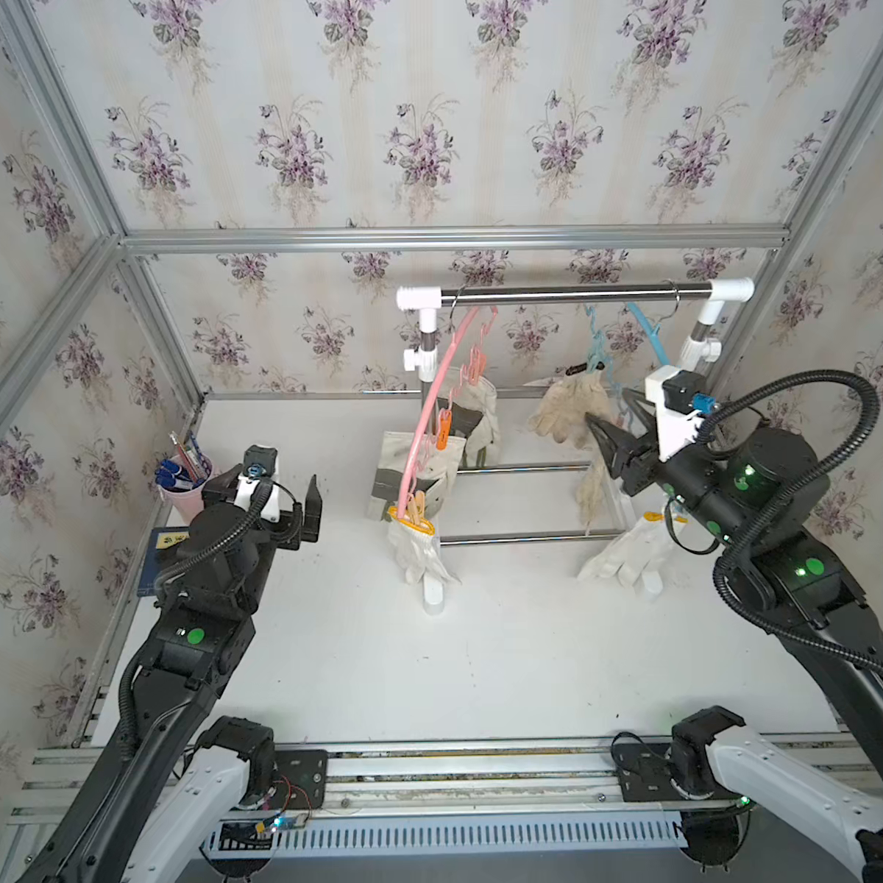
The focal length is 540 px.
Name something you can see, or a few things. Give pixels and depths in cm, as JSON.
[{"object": "blue pens in bucket", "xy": [188, 469], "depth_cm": 98.3}]
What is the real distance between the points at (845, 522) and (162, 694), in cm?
101.4
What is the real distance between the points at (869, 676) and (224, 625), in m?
0.559
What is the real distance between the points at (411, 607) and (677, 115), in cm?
90.2
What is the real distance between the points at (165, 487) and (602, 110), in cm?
95.0
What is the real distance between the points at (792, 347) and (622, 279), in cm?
33.5
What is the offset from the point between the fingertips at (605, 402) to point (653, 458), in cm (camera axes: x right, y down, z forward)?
2.2, 6.3, -8.5
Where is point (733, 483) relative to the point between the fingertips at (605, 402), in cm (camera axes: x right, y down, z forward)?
6.8, 8.4, -14.9
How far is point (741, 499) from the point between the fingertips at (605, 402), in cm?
19.4
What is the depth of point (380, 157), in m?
0.896
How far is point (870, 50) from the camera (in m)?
0.777
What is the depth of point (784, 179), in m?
0.916
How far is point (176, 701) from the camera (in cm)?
47.3
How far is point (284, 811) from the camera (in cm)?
70.2
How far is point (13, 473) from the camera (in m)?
0.745
